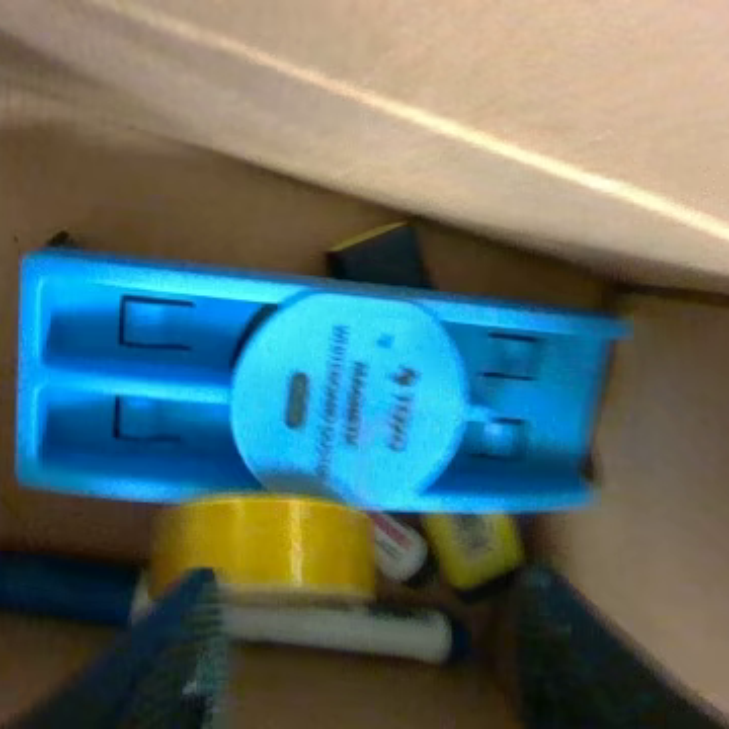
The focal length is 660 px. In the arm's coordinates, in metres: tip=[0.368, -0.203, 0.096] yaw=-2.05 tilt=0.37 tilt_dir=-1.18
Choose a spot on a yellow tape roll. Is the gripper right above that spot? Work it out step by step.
Yellow tape roll: pixel (286, 545)
Spot straight below the gripper: (313, 471)
Error right in the picture ≈ -0.007 m
Error up in the picture ≈ -0.013 m
Picture right, in the arm's axes = (cos(yaw), sin(yaw)) = (cos(-2.05), sin(-2.05)) = (-0.461, -0.887)
Picture up, in the arm's axes = (-sin(yaw), cos(yaw)) = (0.887, -0.461)
Move = error right × picture right + error up × picture up = -0.007 × (-0.461, -0.887) + (-0.013) × (0.887, -0.461) = (-0.008, 0.012) m
Target = tip + move = (0.368, -0.203) + (-0.008, 0.012) = (0.360, -0.191) m
Distance to move = √((-0.008)² + 0.012²) = 0.014 m
Lined up (within 0.02 m)? 0.014 < 0.02, so yes
